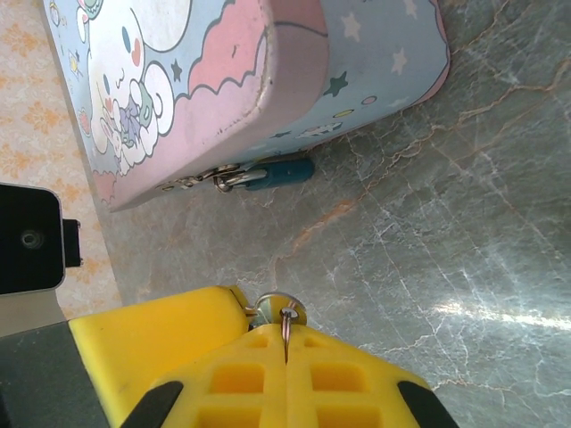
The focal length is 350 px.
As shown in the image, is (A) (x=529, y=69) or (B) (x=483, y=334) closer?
(A) (x=529, y=69)

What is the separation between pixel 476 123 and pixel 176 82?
0.09 m

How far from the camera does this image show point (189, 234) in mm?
303

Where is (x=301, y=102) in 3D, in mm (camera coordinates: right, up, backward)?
(3, 23, -75)

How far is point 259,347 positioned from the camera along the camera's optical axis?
78mm

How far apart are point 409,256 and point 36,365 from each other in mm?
123

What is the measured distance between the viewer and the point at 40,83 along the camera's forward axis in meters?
0.63

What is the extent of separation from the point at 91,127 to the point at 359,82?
0.488ft

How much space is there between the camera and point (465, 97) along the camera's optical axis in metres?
0.11

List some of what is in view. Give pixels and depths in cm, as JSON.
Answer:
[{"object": "bench", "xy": [428, 232], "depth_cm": 12.9}]

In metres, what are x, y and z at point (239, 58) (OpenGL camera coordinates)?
(-0.010, 0.030, -0.069)

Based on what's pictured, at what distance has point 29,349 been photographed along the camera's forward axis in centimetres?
8.7

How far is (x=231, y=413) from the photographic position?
0.06 meters

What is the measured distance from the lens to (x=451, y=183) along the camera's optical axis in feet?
0.39

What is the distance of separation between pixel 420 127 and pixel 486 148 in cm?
2.3

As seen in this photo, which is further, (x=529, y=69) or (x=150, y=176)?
(x=150, y=176)

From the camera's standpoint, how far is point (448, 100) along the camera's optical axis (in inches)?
4.44
